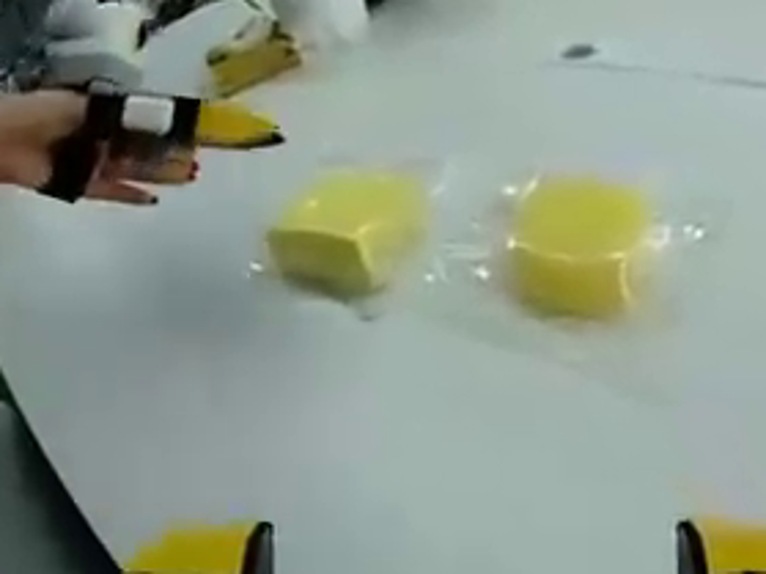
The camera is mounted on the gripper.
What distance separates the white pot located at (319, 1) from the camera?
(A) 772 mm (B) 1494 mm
A
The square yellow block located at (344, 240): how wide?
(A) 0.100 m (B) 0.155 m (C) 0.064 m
A
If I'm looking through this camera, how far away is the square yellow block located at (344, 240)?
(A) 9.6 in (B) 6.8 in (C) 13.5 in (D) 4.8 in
C
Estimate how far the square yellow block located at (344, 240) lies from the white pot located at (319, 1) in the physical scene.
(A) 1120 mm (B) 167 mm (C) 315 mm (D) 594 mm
D
